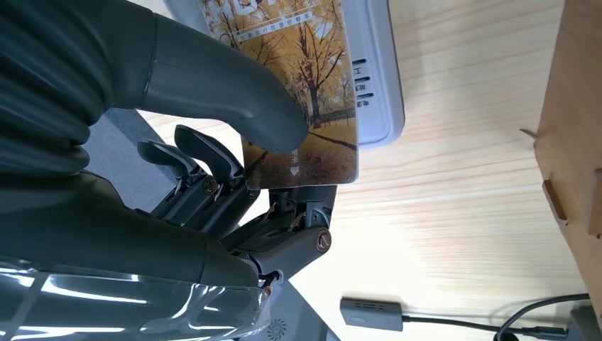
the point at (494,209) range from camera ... 21.6 centimeters.
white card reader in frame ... Yes.
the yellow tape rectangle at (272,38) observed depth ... No yellow tape rectangle visible.
